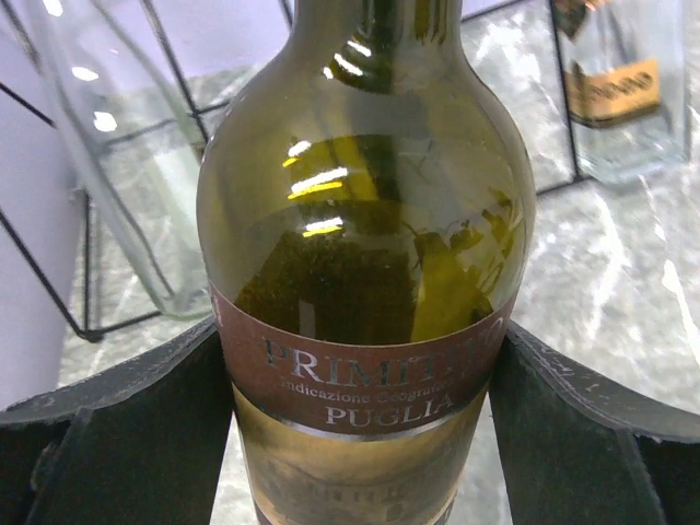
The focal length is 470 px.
Of the surface at <308, 270> and the surface at <219, 456>, the lower depth value goes to the surface at <308, 270>.
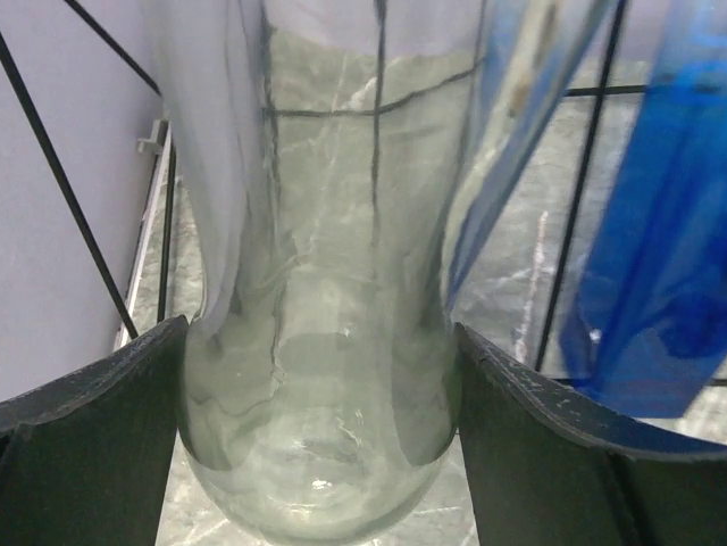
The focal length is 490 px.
Of the surface at <624, 175> and the surface at <84, 104>, the lower depth value goes to the surface at <624, 175>.
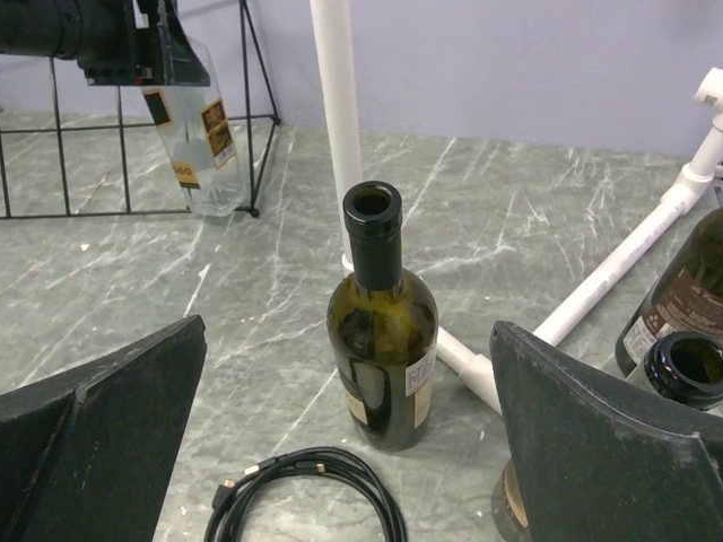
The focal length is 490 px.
Of the surface at <253, 368> and the surface at <533, 73>, the lower depth value goes to the surface at <253, 368>.
